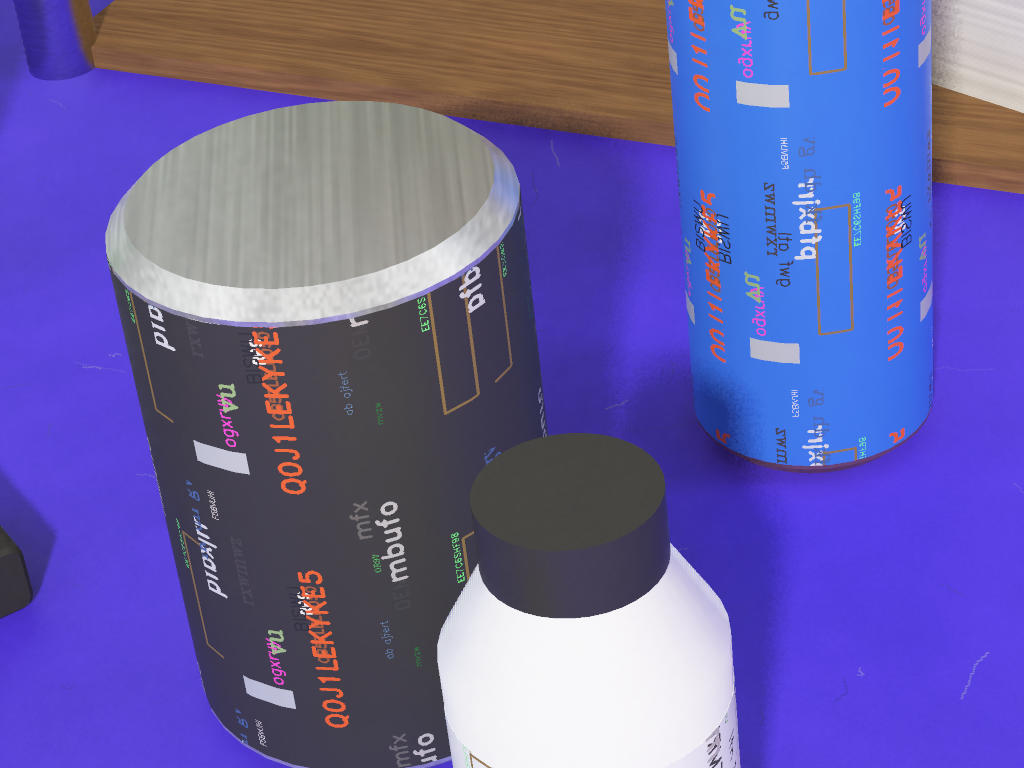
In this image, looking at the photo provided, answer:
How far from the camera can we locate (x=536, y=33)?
2.331 ft

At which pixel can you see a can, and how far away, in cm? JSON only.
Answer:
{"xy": [327, 407], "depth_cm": 41.6}

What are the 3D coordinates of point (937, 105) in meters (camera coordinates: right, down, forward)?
(0.113, -0.074, 0.651)

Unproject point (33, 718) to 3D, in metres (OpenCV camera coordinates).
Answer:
(-0.096, 0.067, 0.493)

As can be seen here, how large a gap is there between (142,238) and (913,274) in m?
0.171

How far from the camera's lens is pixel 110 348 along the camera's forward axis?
23.83 inches

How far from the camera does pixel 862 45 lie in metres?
0.475

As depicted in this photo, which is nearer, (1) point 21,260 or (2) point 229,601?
(2) point 229,601

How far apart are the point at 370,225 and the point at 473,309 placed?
0.023 m

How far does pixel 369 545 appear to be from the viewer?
1.422ft

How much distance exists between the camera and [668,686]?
376 millimetres

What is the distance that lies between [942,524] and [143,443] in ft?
0.604

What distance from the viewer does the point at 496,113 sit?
0.681 meters

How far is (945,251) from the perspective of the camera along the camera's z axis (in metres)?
0.604

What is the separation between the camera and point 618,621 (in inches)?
14.68

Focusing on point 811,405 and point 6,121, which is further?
point 6,121

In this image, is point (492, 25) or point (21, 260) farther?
point (492, 25)

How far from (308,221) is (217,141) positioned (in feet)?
0.123
